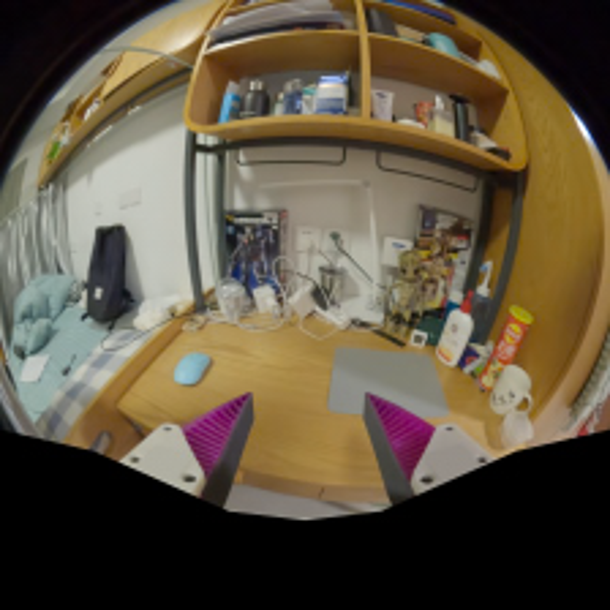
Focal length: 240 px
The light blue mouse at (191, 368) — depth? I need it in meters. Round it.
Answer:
roughly 0.47m
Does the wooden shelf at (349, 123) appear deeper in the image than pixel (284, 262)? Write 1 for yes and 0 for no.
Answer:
0
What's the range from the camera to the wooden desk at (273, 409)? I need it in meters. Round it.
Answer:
roughly 0.42m
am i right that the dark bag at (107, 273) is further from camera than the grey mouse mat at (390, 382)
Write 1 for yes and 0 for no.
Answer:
1
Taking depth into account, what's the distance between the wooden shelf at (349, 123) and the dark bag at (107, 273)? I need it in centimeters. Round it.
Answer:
roughly 119cm
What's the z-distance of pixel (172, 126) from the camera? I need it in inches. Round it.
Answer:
roughly 25in
